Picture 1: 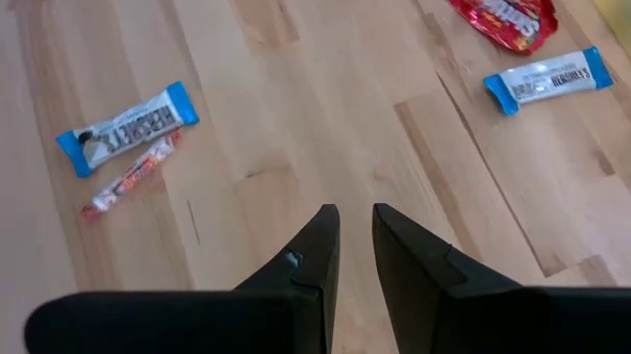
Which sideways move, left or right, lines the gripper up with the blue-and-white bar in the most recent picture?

Left

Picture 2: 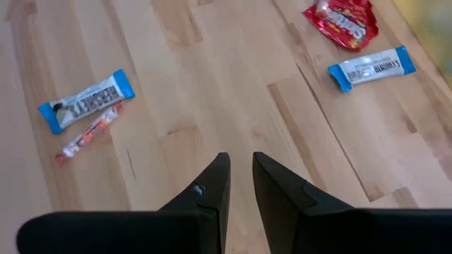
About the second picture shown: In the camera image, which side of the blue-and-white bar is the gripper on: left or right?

Right

